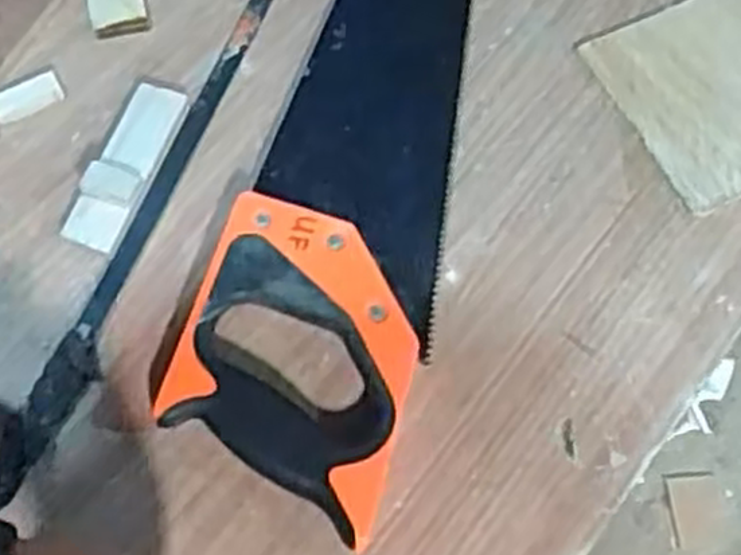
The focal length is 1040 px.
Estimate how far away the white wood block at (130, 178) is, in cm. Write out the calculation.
Endpoints: (168, 85), (80, 246)
Real span ≈ 9.7 cm
Apparent span = √((168 - 80)² + (246 - 85)²) = 183 px
Depth = focal length · real span / apparent span = 1040 · 9.7 / 183 = 55.1 cm
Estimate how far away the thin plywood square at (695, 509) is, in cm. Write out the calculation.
Endpoints: (696, 474), (696, 554)
Real span ≈ 9.4 cm
Apparent span = 554 - 474 = 80 px
Depth = focal length · real span / apparent span = 1040 · 9.4 / 80 = 122.2 cm
